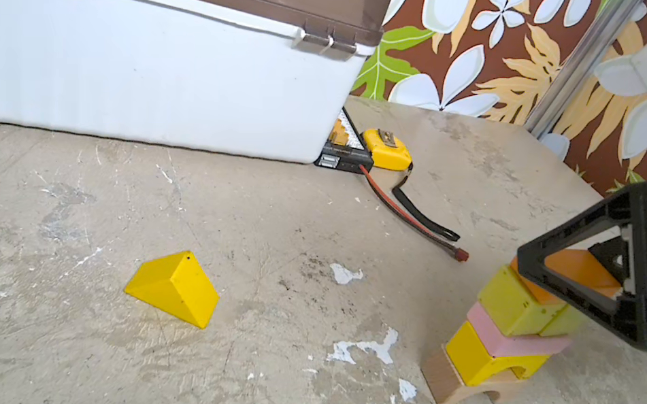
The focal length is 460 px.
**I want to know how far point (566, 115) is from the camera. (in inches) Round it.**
It's roughly 36 in from the lens.

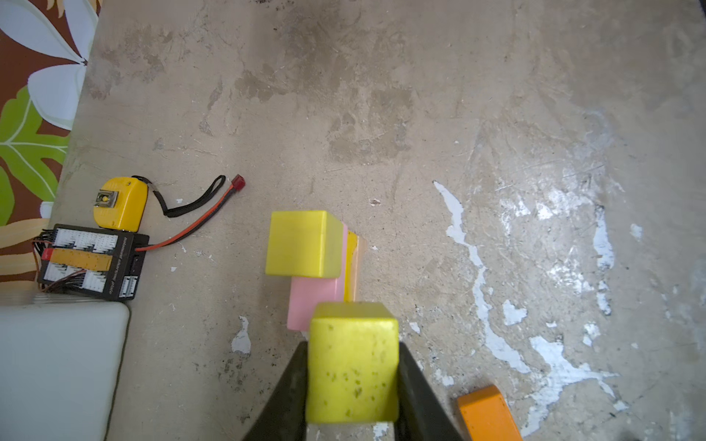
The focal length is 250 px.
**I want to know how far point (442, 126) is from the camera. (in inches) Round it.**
It's roughly 9 in from the lens.

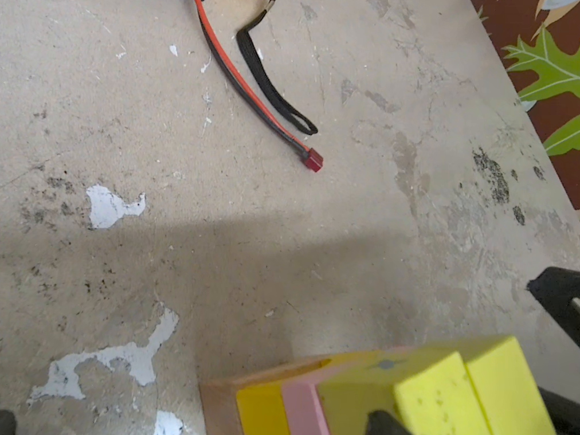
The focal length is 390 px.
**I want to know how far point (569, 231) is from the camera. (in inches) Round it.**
It's roughly 20 in from the lens.

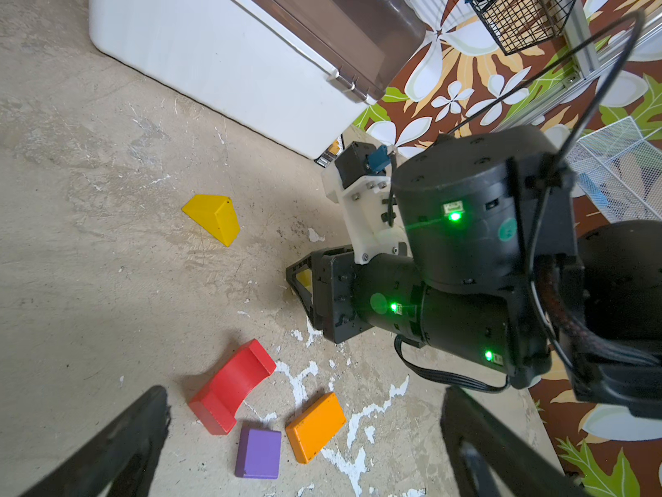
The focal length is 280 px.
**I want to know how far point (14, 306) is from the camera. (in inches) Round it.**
It's roughly 6 in from the lens.

